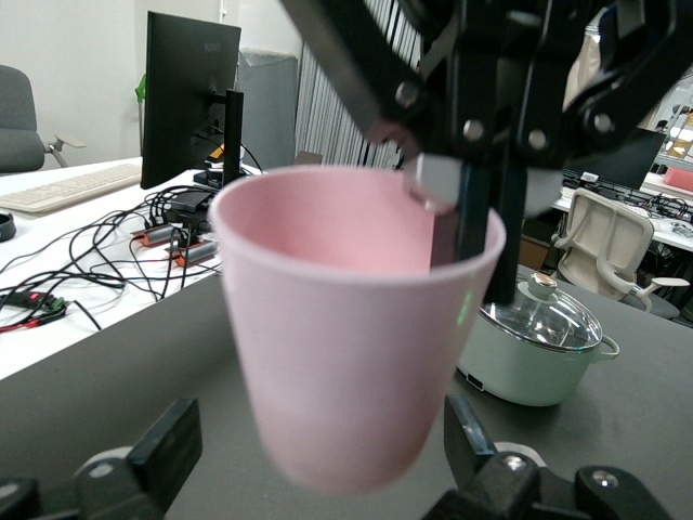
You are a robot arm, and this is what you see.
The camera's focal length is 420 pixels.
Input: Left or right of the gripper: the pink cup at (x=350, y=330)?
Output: right
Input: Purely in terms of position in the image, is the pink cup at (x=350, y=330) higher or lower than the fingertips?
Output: higher
